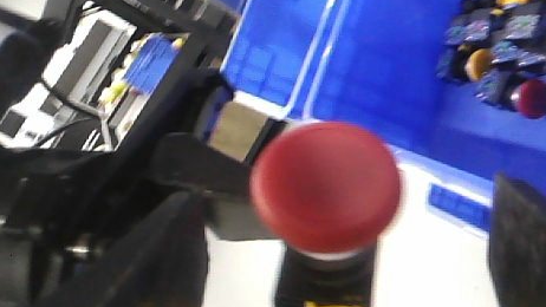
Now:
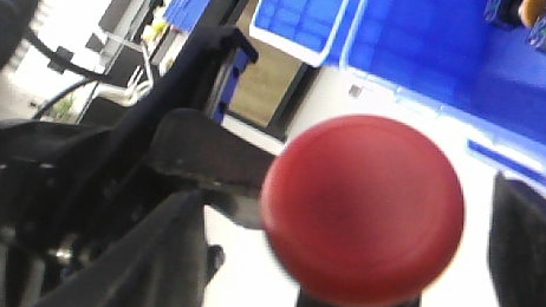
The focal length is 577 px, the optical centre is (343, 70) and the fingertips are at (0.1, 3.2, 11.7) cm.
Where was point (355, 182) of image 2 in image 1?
[322, 165]
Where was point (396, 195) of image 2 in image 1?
[355, 176]
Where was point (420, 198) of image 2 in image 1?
[369, 176]
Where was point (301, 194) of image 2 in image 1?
[284, 176]
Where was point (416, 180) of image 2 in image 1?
[369, 165]
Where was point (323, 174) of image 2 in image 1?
[300, 162]
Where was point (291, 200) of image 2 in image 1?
[276, 180]
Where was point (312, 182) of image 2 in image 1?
[292, 168]
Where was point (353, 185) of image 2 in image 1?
[320, 168]
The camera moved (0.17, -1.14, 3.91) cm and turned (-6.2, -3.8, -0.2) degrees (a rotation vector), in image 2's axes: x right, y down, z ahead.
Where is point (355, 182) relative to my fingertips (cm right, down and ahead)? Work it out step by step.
Match in image 1: (322, 165)
Lens distortion: small
With the camera's turn undone = (322, 165) rotated by (6.2, 3.8, 0.2) degrees = (360, 102)
Shift in y = 102 − 182 = -80 px
Pixels from centre = 102 − 70 = 32 px
Depth = (focal length × move down − pixels from centre × move ahead) ÷ shift = (577 × (-1.14) − 32 × 3.91) ÷ (-80) = (-657.78 − 125.12) ÷ (-80) = -782.9 ÷ (-80) = 9.8 cm
Right of the camera = (x − centre x) × depth ÷ focal length = (355 − 343) × 9.8 ÷ 577 = 0.2 cm
Down from the camera = (y − centre y) × depth ÷ focal length = (182 − 70) × 9.8 ÷ 577 = 1.9 cm
Offset = (right, down, depth) − fingertips = (0.2, 1.9, 9.8) − (0.1, 3.2, 11.7) = (0.1, -1.3, -1.9) cm
Would the fingertips close on that exact spot? no
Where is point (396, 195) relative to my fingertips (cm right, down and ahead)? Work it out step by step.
Match in image 1: (355, 176)
Lens distortion: small
With the camera's turn undone = (355, 176) rotated by (6.2, 3.8, 0.2) degrees = (393, 113)
Shift in y = 113 − 195 = -82 px
Pixels from centre = 113 − 70 = 43 px
Depth = (focal length × move down − pixels from centre × move ahead) ÷ shift = (577 × (-1.14) − 43 × 3.91) ÷ (-82) = (-657.78 − 168.13) ÷ (-82) = -825.91 ÷ (-82) = 10.1 cm
Right of the camera = (x − centre x) × depth ÷ focal length = (396 − 343) × 10.1 ÷ 577 = 0.9 cm
Down from the camera = (y − centre y) × depth ÷ focal length = (195 − 70) × 10.1 ÷ 577 = 2.2 cm
Offset = (right, down, depth) − fingertips = (0.9, 2.2, 10.1) − (0.1, 3.2, 11.7) = (0.8, -1.0, -1.6) cm
Would the fingertips close on that exact spot? maybe
